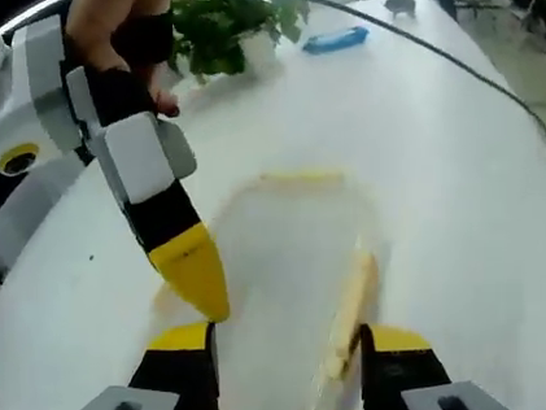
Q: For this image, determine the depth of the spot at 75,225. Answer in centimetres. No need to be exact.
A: 52 centimetres.
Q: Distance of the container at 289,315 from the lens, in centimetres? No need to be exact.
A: 20 centimetres.
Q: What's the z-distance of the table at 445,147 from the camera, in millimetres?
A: 250 millimetres.
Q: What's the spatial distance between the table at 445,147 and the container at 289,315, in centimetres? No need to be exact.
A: 23 centimetres.
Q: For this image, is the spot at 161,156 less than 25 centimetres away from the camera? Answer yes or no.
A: Yes.
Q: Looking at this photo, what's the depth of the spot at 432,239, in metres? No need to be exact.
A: 0.19 metres.
